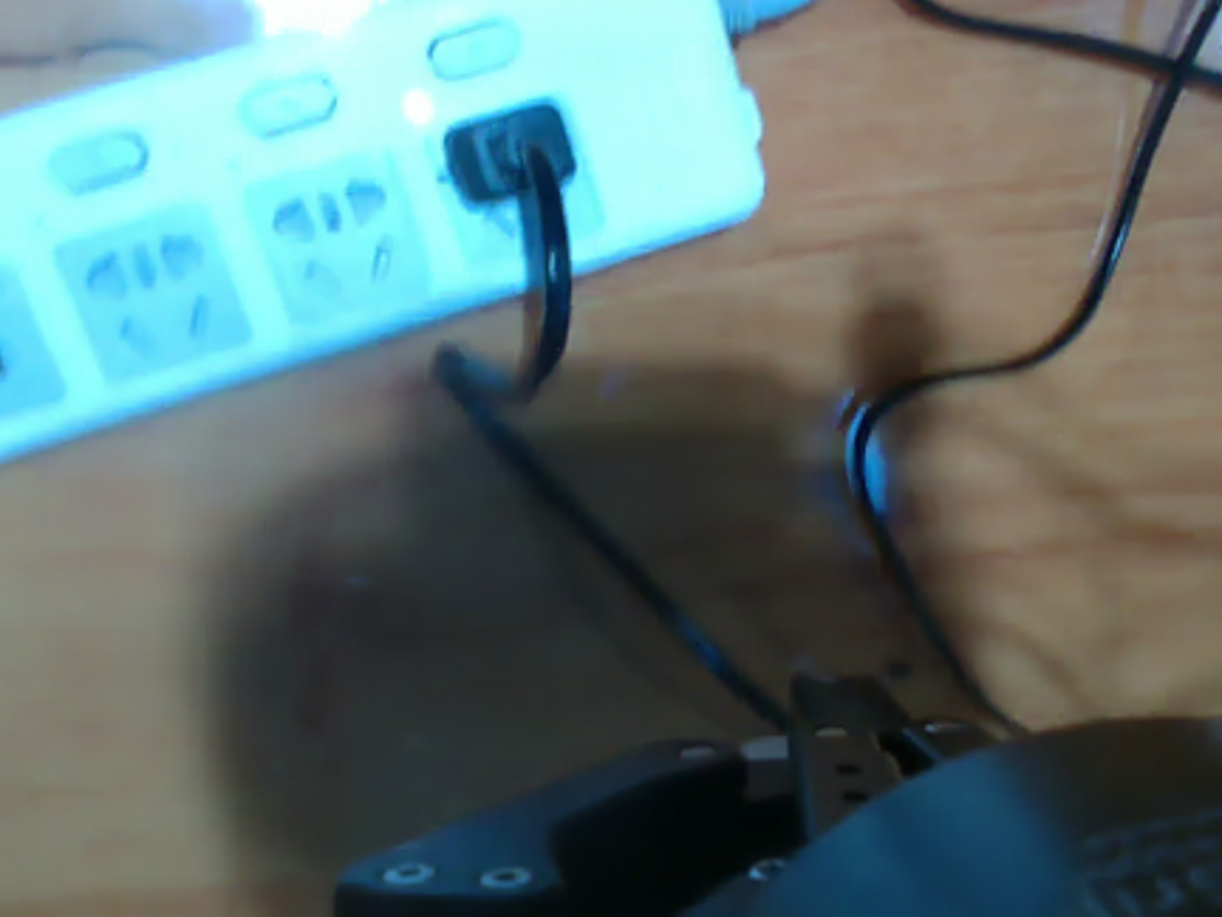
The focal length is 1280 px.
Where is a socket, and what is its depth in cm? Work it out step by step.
Pixel: (142, 270)
Endpoints: (79, 319), (226, 270)
Size in the image = √((226 - 79)² + (319 - 270)²) = 155 px
Actual size ≈ 3.3 cm
Depth = focal length · actual size / size in the image = 1280 · 3.3 / 155 = 27.3 cm
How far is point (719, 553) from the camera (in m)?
0.350
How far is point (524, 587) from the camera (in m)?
0.342
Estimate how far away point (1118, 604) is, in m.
0.374
